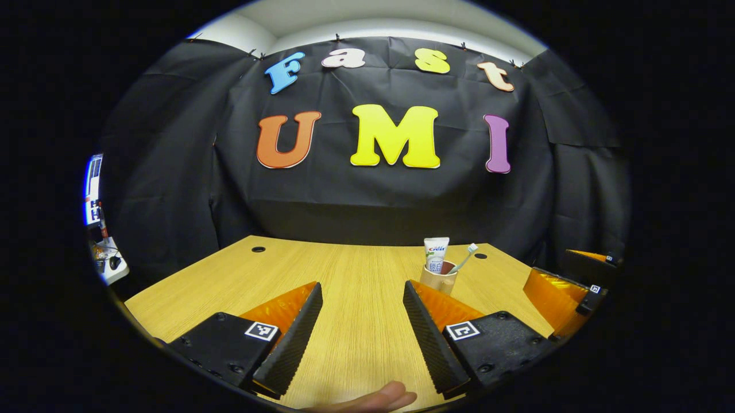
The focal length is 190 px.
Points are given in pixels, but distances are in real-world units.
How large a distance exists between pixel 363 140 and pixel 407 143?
0.133 metres

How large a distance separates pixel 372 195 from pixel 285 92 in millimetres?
548

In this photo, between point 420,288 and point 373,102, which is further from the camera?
point 373,102

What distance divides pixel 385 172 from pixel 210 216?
0.701 m

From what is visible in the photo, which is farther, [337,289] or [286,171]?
[286,171]

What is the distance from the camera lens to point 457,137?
1.633 ft

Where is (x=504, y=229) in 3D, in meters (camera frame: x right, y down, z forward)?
(0.529, 0.077, 0.555)

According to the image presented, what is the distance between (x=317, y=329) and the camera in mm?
254

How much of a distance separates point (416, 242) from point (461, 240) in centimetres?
17.1

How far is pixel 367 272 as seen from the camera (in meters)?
0.480

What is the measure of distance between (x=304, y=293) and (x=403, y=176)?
48.2 cm

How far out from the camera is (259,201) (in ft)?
1.799

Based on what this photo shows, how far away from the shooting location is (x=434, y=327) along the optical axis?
0.069m

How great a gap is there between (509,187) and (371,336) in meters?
0.682

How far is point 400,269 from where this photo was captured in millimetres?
497

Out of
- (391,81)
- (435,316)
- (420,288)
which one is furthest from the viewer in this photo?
(391,81)

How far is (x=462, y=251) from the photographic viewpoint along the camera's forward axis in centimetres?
56.7

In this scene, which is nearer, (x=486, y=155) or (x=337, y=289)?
(x=337, y=289)

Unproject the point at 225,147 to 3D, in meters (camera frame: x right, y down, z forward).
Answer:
(-0.531, -0.273, 0.500)

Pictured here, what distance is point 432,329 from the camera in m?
0.067

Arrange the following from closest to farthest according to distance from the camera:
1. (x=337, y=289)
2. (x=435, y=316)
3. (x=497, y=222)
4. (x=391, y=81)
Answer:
(x=435, y=316), (x=337, y=289), (x=391, y=81), (x=497, y=222)

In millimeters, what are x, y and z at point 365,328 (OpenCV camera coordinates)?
(-1, 240, 269)

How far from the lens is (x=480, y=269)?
0.467 metres
